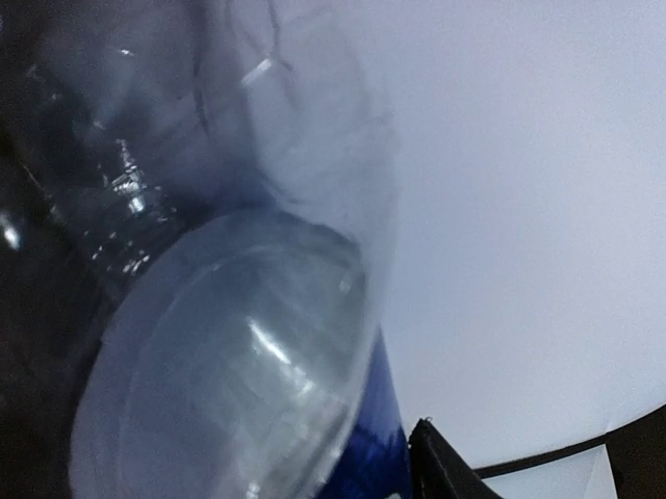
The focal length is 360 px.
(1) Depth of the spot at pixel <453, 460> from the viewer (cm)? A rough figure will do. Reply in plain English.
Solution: The distance between the lens and the spot at pixel <453, 460> is 7 cm.
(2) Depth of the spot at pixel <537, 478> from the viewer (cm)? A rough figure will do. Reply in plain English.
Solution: The distance between the lens and the spot at pixel <537, 478> is 73 cm.
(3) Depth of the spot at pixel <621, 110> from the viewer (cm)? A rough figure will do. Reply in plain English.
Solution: The distance between the lens and the spot at pixel <621, 110> is 19 cm.
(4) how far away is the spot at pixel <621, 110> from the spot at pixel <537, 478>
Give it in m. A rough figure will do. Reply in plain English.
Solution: The real-world distance between the spot at pixel <537, 478> and the spot at pixel <621, 110> is approximately 0.99 m.
